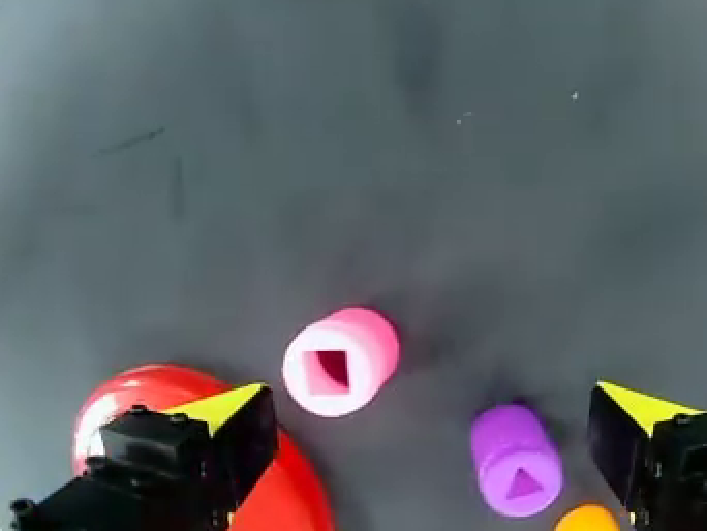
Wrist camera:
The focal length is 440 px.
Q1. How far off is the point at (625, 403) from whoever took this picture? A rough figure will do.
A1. Looks like 0.08 meters.

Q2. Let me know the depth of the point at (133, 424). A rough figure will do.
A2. The camera is 0.07 meters from the point at (133, 424).

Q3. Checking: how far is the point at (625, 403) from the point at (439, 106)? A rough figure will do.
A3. approx 0.16 meters

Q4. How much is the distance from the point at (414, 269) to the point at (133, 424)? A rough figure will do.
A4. Around 0.15 meters.

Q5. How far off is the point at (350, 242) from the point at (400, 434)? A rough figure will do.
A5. approx 0.10 meters

